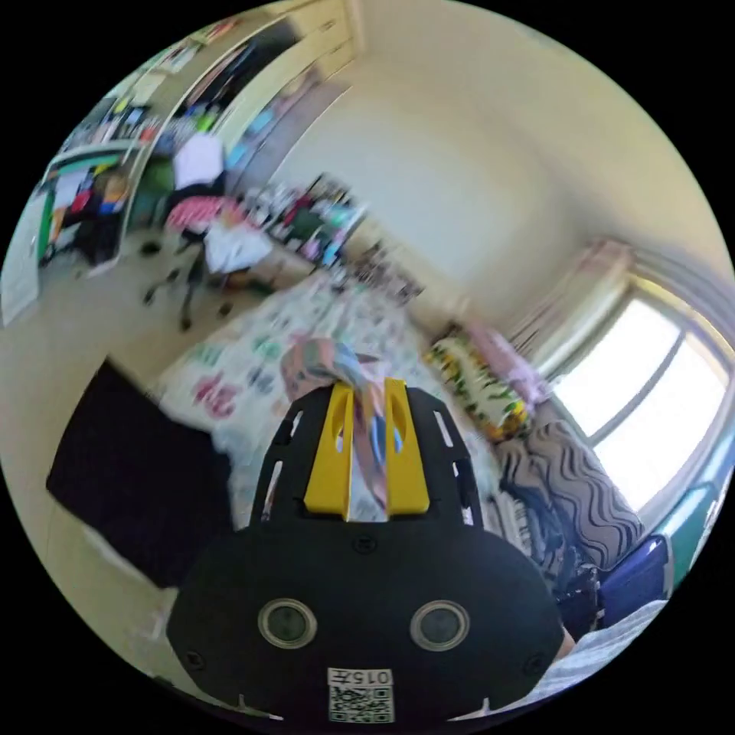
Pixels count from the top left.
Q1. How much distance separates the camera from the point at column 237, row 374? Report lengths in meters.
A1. 0.502 m

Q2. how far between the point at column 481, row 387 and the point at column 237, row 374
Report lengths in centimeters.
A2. 137.0 cm

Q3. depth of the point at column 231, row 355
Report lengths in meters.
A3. 0.524 m

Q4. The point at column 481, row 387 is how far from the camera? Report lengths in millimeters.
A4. 1322 mm

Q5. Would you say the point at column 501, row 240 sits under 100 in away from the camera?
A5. yes

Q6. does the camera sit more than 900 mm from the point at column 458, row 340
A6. yes

